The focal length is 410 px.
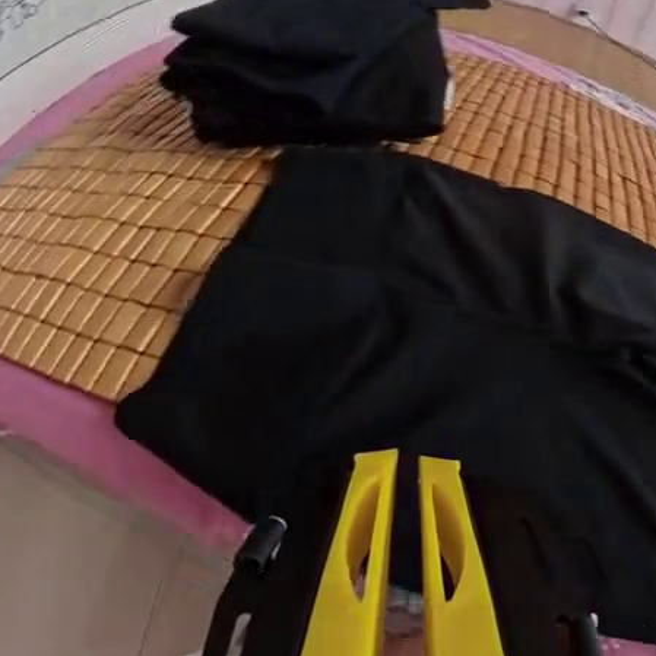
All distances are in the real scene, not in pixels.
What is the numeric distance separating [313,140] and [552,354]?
325 millimetres

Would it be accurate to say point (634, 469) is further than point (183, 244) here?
No

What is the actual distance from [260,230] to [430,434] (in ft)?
0.73

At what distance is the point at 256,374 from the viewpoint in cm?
26.7

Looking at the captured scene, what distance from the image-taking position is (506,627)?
5.4 centimetres

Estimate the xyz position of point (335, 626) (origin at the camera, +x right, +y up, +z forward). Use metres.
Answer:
(-0.001, -0.052, 0.060)

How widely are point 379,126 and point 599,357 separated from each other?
29.6 centimetres

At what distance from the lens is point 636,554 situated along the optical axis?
0.18 metres

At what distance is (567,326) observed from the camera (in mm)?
285

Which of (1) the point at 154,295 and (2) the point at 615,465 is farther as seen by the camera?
(1) the point at 154,295

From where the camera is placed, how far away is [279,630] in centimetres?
6.0

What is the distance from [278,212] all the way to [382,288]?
0.13 m

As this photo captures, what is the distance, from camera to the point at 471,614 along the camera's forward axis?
5.9 centimetres

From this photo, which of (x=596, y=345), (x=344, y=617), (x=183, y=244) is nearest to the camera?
(x=344, y=617)

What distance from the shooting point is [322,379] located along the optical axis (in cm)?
26.2

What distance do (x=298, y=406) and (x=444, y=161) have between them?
0.33m

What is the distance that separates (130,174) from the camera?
0.44m

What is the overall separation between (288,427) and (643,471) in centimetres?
24.5

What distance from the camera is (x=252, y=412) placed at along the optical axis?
0.25m

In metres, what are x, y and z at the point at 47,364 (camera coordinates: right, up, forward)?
(-0.222, -0.013, 0.293)

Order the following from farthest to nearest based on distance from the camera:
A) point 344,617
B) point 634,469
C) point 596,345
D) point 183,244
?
point 183,244 > point 596,345 > point 634,469 > point 344,617

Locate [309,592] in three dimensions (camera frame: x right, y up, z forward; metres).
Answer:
(-0.006, -0.050, 0.068)
